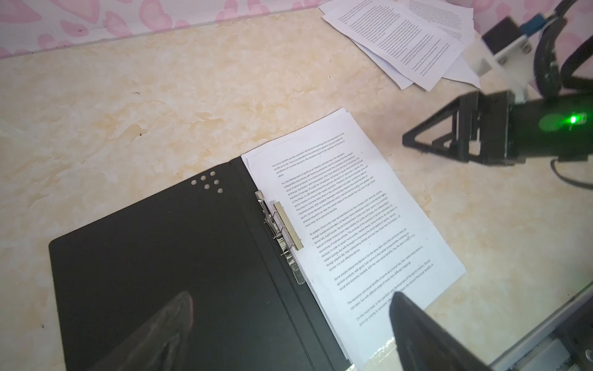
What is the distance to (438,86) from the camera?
0.453 metres

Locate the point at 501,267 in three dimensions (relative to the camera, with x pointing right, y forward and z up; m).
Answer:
(0.320, 0.313, -0.116)

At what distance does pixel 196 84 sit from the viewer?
1.284 feet

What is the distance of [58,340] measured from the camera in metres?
0.234

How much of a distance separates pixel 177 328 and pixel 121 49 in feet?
1.736

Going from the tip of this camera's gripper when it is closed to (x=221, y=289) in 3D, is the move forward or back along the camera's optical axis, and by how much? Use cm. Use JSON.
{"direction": "forward", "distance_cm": 17.2}

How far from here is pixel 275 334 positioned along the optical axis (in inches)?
9.98

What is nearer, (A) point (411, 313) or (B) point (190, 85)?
(A) point (411, 313)

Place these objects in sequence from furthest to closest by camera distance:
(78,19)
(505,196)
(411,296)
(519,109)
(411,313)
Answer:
(78,19)
(505,196)
(411,296)
(519,109)
(411,313)

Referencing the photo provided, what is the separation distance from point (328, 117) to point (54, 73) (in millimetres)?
499

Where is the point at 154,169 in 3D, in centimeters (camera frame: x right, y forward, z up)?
(-20.8, 32.0, 2.2)

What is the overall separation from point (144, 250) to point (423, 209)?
416 mm

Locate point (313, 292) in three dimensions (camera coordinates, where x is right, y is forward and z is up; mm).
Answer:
(32, 273, -133)

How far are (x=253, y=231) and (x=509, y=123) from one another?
314 millimetres

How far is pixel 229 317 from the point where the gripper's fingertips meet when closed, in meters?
0.204

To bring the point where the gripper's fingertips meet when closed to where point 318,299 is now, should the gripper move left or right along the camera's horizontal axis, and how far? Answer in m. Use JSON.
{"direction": "right", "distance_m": 0.039}

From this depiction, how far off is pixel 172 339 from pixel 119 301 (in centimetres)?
24.7

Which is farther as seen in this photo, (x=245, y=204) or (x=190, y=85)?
(x=190, y=85)

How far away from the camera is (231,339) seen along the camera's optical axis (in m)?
0.247

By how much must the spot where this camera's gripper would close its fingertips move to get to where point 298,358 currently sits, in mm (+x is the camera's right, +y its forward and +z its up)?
(11, 153, -142)

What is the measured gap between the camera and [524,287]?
305 mm

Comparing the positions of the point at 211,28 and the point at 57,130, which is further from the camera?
the point at 211,28

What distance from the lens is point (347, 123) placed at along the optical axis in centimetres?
38.4

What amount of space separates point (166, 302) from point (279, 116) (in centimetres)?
31.2

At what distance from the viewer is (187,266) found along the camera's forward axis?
0.272 metres

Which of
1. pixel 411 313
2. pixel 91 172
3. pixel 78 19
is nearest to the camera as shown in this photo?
pixel 411 313

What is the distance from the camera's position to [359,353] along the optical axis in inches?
10.04
